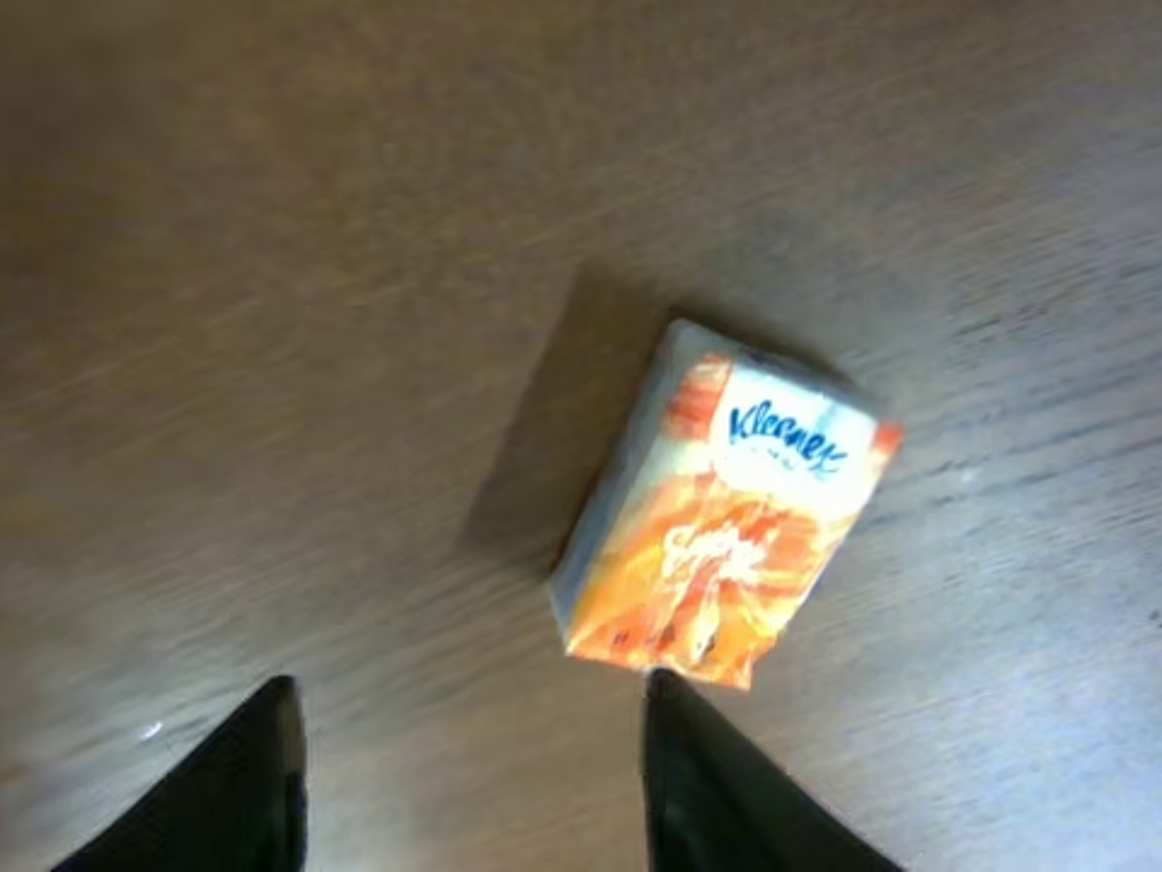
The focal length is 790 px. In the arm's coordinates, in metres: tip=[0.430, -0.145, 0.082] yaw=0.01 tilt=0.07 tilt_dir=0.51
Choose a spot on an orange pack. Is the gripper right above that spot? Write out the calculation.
Orange pack: at (754, 451)
Spot straight below the gripper: (450, 425)
Gap right in the image ≈ 0.061 m
Gap up in the image ≈ 0.003 m
Image right, in the arm's axes = (cos(yaw), sin(yaw)) = (cos(0.01), sin(0.01)) = (1.000, 0.010)
Image up, in the arm's axes = (-sin(yaw), cos(yaw)) = (-0.010, 1.000)
Move = gap right × image right + gap up × image up = 0.061 × (1.000, 0.010) + 0.003 × (-0.010, 1.000) = (0.061, 0.004) m
Goal = tip + move = (0.430, -0.145) + (0.061, 0.004) = (0.491, -0.141) m
Distance to move = √(0.061² + 0.004²) = 0.061 m
Lined up (within 0.02 m)? 0.061 ≥ 0.02, so no
